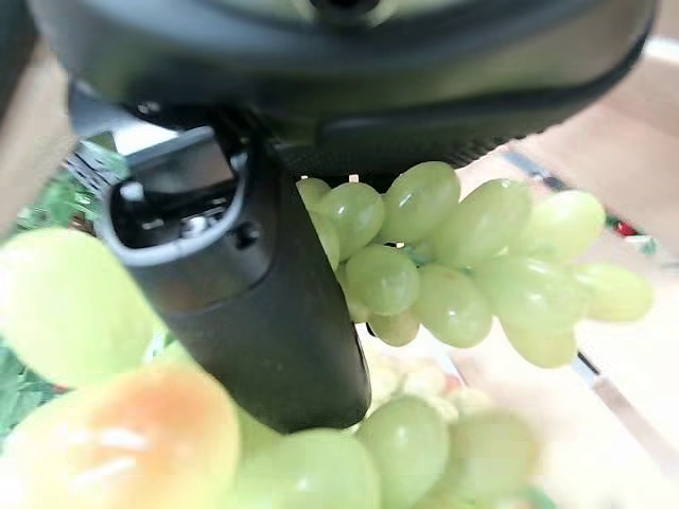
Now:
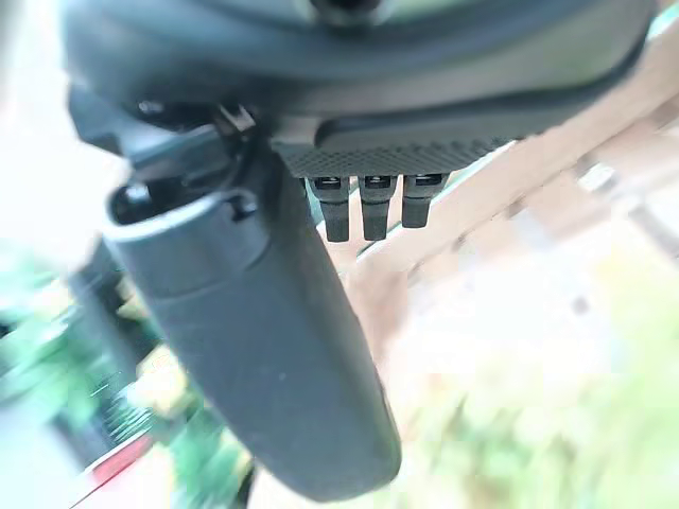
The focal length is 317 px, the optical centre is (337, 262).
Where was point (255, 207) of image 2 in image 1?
moved
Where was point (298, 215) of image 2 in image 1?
on the gripper
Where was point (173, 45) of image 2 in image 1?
on the gripper
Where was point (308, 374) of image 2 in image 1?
moved
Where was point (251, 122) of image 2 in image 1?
on the gripper
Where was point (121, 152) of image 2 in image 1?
on the gripper
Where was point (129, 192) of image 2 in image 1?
on the gripper
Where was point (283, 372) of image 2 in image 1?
moved
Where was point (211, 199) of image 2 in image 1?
moved
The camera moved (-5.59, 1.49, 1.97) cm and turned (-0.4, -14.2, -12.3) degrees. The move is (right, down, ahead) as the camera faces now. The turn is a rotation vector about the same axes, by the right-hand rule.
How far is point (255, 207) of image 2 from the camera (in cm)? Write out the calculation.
Match in image 1: it moved, so can't triangulate
Estimated depth ≈ 5.4 cm
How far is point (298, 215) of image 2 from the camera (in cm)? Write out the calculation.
Match in image 1: it moves with the camera, so can't triangulate
Estimated depth ≈ 6.2 cm
